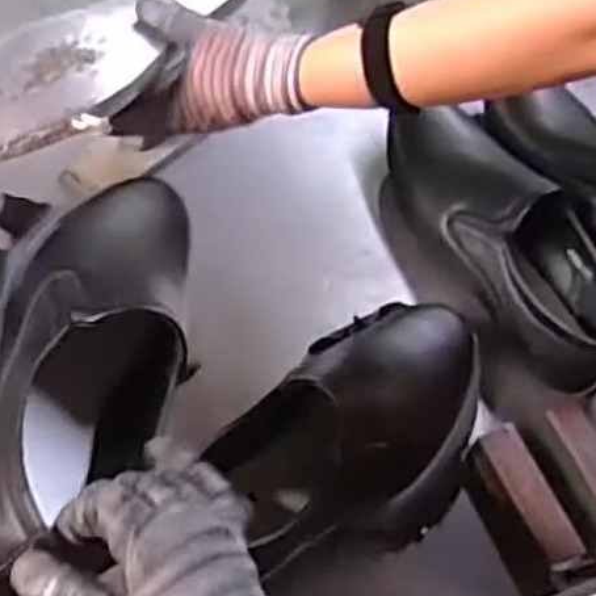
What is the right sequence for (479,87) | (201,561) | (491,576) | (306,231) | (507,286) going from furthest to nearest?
(306,231)
(507,286)
(491,576)
(479,87)
(201,561)

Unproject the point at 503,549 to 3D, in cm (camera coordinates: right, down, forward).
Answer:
(14.3, 17.9, 68.6)

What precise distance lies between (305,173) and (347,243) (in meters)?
0.09

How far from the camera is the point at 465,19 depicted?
1.911ft

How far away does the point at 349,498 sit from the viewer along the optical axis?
0.65 metres

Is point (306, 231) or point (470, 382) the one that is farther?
point (306, 231)

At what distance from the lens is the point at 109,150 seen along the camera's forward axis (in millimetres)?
804

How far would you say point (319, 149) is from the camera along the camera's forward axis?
34.46 inches

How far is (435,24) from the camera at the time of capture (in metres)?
0.59

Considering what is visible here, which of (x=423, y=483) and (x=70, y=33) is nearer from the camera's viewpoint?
(x=70, y=33)

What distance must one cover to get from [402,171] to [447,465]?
27.1 centimetres

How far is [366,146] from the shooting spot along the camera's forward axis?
87.1 cm

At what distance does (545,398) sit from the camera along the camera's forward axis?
741 mm

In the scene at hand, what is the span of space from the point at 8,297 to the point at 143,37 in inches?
8.95

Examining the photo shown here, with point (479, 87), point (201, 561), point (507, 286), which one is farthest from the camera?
point (507, 286)

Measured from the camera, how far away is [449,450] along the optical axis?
70.5cm

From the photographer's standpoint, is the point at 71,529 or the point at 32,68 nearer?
the point at 71,529

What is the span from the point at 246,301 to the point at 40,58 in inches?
10.77

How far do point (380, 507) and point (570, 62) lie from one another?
31.7cm

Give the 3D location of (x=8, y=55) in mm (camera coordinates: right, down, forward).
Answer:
(-196, -165, 610)

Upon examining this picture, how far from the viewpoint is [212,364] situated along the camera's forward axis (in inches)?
29.11

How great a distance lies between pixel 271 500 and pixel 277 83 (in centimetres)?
29.0

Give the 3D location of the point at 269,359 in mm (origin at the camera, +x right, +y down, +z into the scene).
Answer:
(-24, 49, 750)
